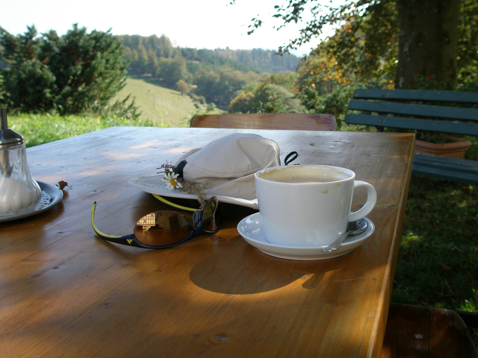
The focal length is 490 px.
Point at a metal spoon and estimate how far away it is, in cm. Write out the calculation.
Location: (350, 231)
Edge pixels: (324, 252), (366, 220)
Apparent size = √((366 - 324)² + (252 - 220)²) = 53 px
Physical size ≈ 6.2 cm
Distance = focal length × physical size / apparent size = 490 × 6.2 / 53 = 57.3 cm
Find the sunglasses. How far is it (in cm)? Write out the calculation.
Location: (168, 227)
Edge pixels: (98, 235), (220, 219)
Apparent size = √((220 - 98)² + (235 - 219)²) = 123 px
Physical size ≈ 15.2 cm
Distance = focal length × physical size / apparent size = 490 × 15.2 / 123 = 60.6 cm
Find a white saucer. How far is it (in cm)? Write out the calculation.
Location: (295, 252)
Edge pixels: (239, 233), (362, 243)
Apparent size = √((362 - 239)² + (243 - 233)²) = 123 px
Physical size ≈ 13.7 cm
Distance = focal length × physical size / apparent size = 490 × 13.7 / 123 = 54.6 cm
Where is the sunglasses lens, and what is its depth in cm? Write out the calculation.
Location: (161, 228)
Edge pixels: (134, 231), (191, 225)
Apparent size = √((191 - 134)² + (231 - 225)²) = 57 px
Physical size ≈ 6.9 cm
Distance = focal length × physical size / apparent size = 490 × 6.9 / 57 = 59.3 cm
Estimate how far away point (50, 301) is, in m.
0.495
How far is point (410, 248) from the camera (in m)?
1.723
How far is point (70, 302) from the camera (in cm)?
49.3
